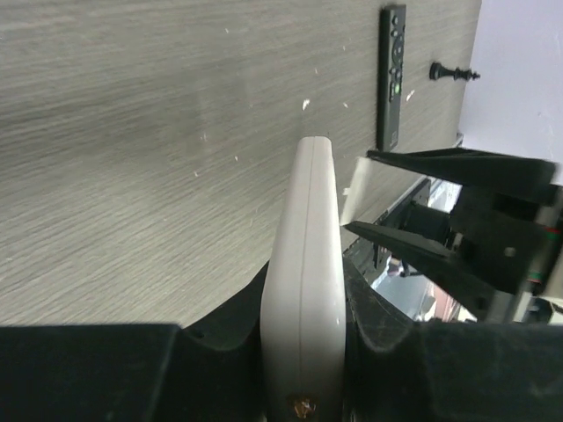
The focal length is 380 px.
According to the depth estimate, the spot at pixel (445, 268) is 8.9 in from the camera.
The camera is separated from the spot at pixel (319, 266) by 3.1 in.
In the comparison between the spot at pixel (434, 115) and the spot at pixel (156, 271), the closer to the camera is the spot at pixel (156, 271).
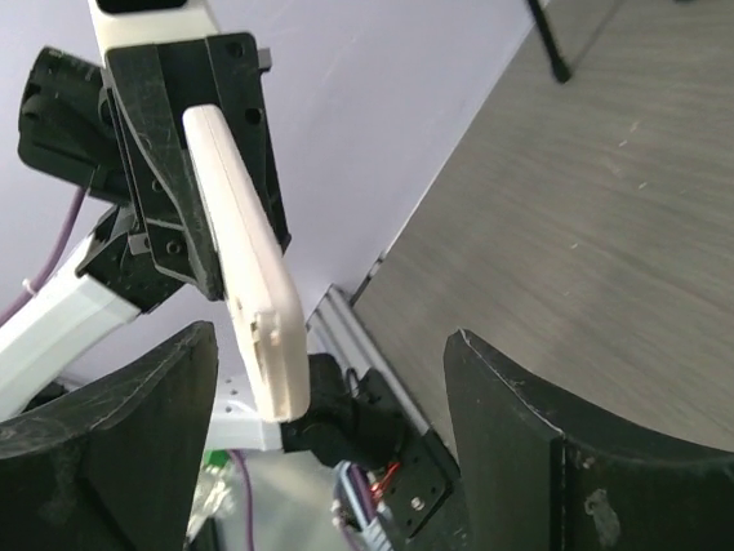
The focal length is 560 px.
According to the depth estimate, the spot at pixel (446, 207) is 27.1 in from the camera.
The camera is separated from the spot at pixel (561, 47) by 24.9 in.
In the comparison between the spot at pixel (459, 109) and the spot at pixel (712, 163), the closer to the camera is the spot at pixel (712, 163).
